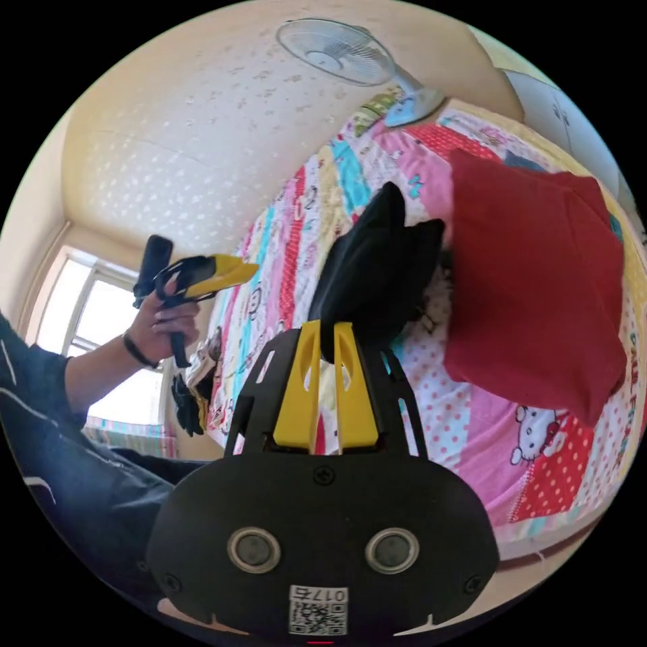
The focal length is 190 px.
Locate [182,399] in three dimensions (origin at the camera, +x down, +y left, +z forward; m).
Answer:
(0.400, 0.813, 0.898)

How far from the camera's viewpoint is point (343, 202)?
0.51 m

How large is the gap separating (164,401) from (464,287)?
2.25 m

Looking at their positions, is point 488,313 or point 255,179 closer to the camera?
point 488,313

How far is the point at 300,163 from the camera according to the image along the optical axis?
0.92 meters

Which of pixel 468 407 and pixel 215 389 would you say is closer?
pixel 468 407

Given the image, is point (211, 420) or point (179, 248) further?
point (179, 248)

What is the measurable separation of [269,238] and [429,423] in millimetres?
1049

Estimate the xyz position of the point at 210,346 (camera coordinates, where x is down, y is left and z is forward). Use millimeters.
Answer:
(97, 694, 1072)

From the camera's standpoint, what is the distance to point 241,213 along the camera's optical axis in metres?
1.27

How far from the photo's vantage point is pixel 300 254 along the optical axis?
60.9cm

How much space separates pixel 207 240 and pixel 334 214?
155.4cm

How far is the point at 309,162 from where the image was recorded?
0.88m

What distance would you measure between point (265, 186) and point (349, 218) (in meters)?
1.03

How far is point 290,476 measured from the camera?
0.146ft

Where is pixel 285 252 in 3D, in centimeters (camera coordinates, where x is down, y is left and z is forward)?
(-31.7, 14.2, 71.5)

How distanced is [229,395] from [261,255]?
72.7 centimetres

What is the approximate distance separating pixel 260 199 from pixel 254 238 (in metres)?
0.33

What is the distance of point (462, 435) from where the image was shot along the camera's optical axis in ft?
0.62

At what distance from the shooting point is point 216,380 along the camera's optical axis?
3.167 feet

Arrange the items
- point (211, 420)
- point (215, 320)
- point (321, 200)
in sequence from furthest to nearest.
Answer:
point (215, 320) > point (211, 420) > point (321, 200)

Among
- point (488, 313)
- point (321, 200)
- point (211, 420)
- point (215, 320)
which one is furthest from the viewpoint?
point (215, 320)

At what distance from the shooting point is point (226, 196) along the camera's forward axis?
1097 mm
